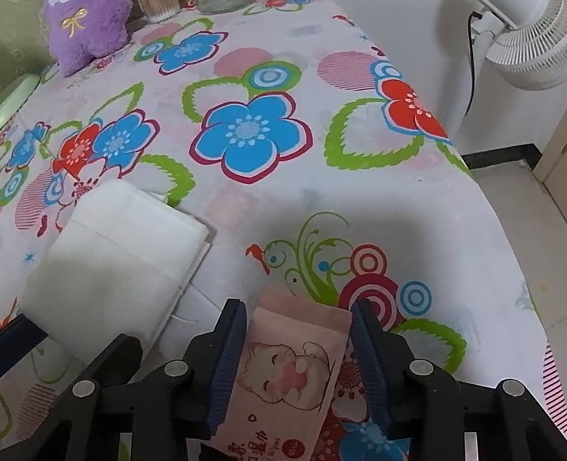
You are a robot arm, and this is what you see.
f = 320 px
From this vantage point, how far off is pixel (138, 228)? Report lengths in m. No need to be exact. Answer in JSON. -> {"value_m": 0.14}
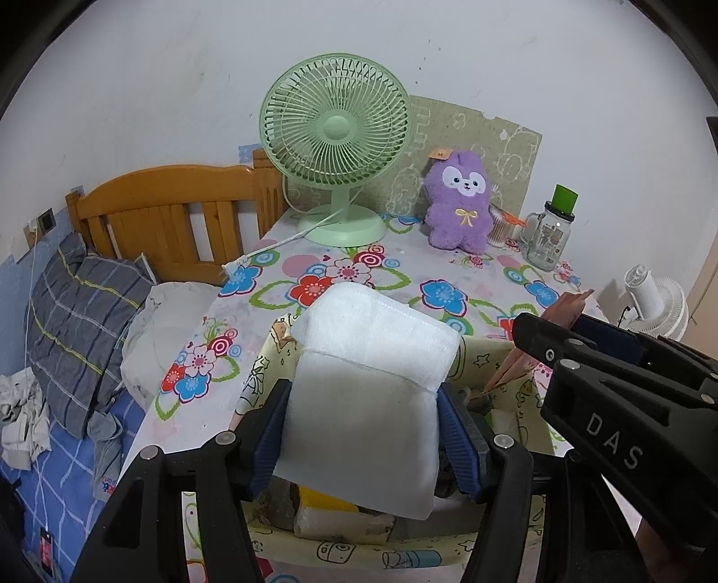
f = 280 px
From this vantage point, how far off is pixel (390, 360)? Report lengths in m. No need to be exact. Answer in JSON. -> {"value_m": 0.11}
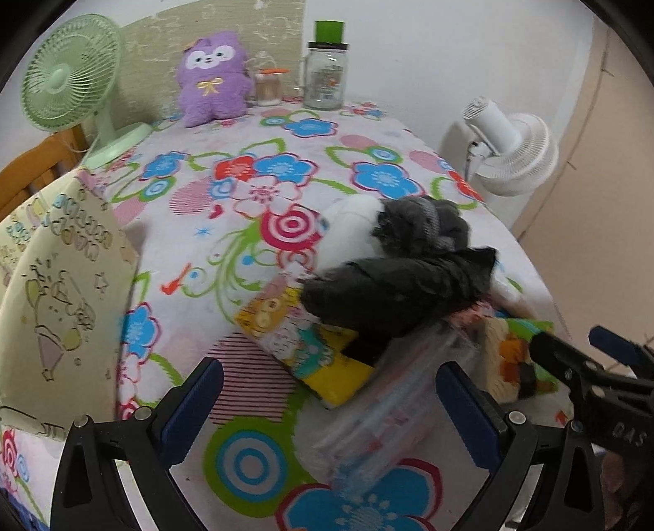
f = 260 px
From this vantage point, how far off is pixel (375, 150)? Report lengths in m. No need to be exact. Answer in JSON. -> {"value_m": 0.31}
